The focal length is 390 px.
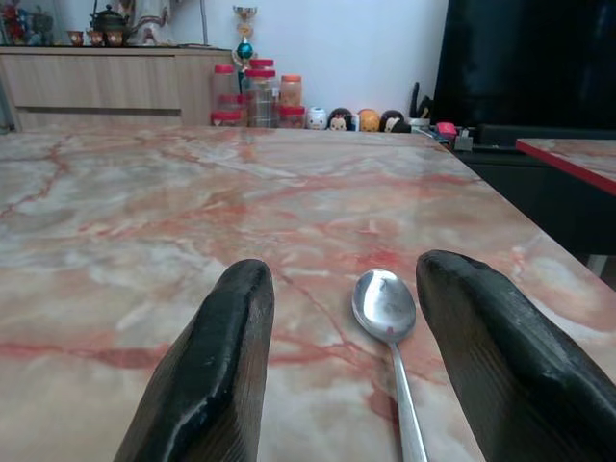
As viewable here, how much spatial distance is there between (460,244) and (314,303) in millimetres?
170

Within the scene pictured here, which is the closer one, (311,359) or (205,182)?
(311,359)

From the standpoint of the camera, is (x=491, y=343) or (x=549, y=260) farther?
(x=549, y=260)

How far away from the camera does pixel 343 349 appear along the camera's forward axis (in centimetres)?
22.6

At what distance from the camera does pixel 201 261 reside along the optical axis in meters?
0.318

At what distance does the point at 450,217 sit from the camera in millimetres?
422

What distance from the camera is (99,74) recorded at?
3.780ft

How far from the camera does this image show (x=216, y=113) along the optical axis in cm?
139.9

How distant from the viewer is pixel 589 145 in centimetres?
80.3

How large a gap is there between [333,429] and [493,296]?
13.6 cm

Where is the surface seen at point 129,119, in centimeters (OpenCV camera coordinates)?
(-55.8, -32.6, 120.7)

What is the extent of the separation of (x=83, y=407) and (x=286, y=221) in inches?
9.73

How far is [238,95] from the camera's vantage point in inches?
56.69

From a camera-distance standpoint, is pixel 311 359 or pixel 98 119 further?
pixel 98 119

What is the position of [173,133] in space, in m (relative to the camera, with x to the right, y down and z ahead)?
(-0.285, -0.193, 0.821)

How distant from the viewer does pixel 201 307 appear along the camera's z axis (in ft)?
0.243

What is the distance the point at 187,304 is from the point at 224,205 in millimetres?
191

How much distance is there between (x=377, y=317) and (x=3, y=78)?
4.738ft

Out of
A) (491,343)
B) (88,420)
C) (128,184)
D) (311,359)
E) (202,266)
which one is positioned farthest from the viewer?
(128,184)

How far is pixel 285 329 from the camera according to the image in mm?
241

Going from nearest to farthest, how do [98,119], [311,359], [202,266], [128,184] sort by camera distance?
1. [311,359]
2. [202,266]
3. [128,184]
4. [98,119]

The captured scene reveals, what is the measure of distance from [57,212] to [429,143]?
0.656 metres

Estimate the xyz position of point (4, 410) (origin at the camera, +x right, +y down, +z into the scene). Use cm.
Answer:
(-14.4, 8.9, 18.4)
